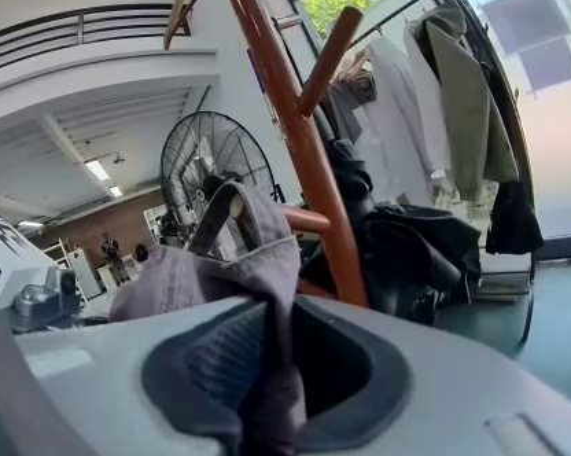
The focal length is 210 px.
**Could you estimate how far the surface at (195, 19) is from the camera? Measure in m. Roughly is fine. Number only.**
1.6

**Find the distance between the surface at (441, 149) and the camera. Measure in m. Roughly is fine. Number only.**
0.6

**For this image, determine the depth of the surface at (158, 135). Measure in m. Roughly is fine. Number only.**
3.1

**From this vantage point, how far off is the surface at (236, 110)? Measure in m. Roughly is fine. Number only.**
1.8

**Checking: how far is the surface at (382, 96) from my camera right now? Measure in m. Roughly is fine. Number only.**
0.6

**which of the surface at (449, 67) and the surface at (194, 78) does the camera see from farther away**
surface at (194, 78)

**Could you tell me how far apart the surface at (236, 110) and the surface at (382, 96) really are? Measure in m. Roughly is fine. Number only.**
1.6

**How far is the surface at (449, 67) located from the surface at (195, 19)? Measure in m. Roughly is fine. Number only.**
2.8

